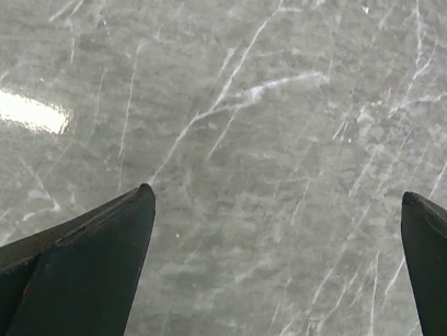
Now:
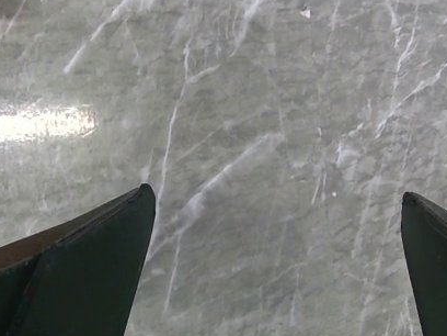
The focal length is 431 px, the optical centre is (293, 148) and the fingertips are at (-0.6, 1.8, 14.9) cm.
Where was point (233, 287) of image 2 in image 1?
[260, 169]
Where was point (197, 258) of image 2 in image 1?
[243, 132]
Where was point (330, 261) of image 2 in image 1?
[332, 189]
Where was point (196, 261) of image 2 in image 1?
[241, 134]
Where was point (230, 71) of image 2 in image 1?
[307, 18]
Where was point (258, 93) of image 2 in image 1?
[320, 42]
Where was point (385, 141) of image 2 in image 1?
[393, 122]
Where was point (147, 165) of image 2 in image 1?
[234, 47]
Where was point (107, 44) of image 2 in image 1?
out of view
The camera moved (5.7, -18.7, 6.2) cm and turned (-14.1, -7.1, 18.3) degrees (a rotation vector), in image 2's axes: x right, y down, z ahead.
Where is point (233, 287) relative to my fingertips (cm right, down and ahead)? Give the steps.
In image 1: (260, 169)
Lens distortion: small
With the camera's turn undone = (260, 169) rotated by (14.1, 7.1, -18.3) degrees = (304, 64)
Parallax in y = 64 - 287 = -223 px
Pixels from centre = 64 - 148 = -84 px
Depth = (focal length · move down - pixels from centre · move ahead) / parallax = (431 · (-18.7) - (-84) · 6.2) / (-223) = (-8059.7 - (-520.8)) / (-223) = -7538.9 / (-223) = 33.8 cm
Right of the camera = (x - centre x) · depth / focal length = (233 - 293) · 33.8 / 431 = -4.7 cm
Down from the camera = (y - centre y) · depth / focal length = (287 - 148) · 33.8 / 431 = 10.9 cm
Offset = (right, down, depth) - fingertips = (-4.7, 10.9, 33.8) - (-0.6, 1.8, 14.9) = (-4.1, 9.1, 18.9) cm
If I closed now, would that point be between the fingertips? no
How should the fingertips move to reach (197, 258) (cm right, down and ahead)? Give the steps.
In image 1: (243, 132)
Lens distortion: small
With the camera's turn undone = (243, 132) rotated by (14.1, 7.1, -18.3) degrees = (275, 34)
Parallax in y = 34 - 258 = -224 px
Pixels from centre = 34 - 148 = -114 px
Depth = (focal length · move down - pixels from centre · move ahead) / parallax = (431 · (-18.7) - (-114) · 6.2) / (-224) = (-8059.7 - (-706.8)) / (-224) = -7352.9 / (-224) = 32.8 cm
Right of the camera = (x - centre x) · depth / focal length = (197 - 293) · 32.8 / 431 = -7.3 cm
Down from the camera = (y - centre y) · depth / focal length = (258 - 148) · 32.8 / 431 = 8.4 cm
Offset = (right, down, depth) - fingertips = (-7.3, 8.4, 32.8) - (-0.6, 1.8, 14.9) = (-6.7, 6.6, 17.9) cm
If I closed now, would that point be between the fingertips? no
